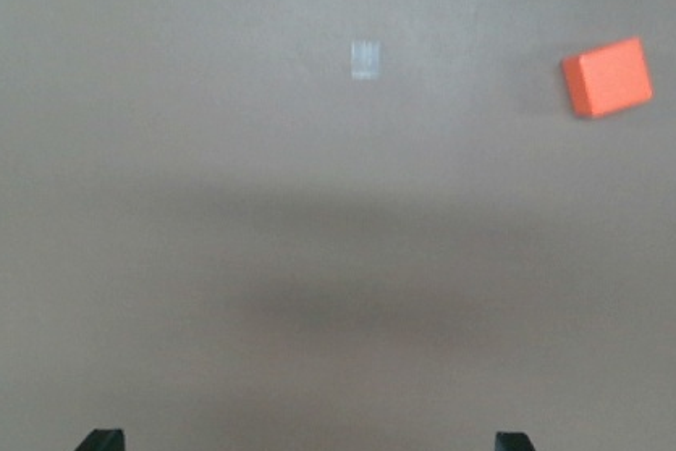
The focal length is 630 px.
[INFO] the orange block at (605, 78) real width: 6.4 cm.
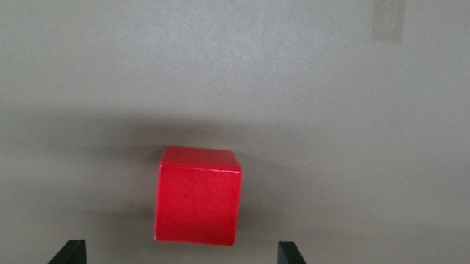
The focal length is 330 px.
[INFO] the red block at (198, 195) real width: 4.7 cm.
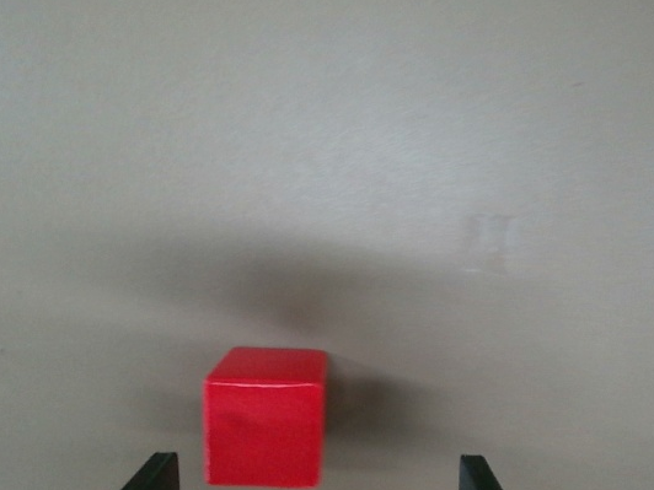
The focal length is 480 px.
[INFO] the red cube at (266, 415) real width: 4.6 cm.
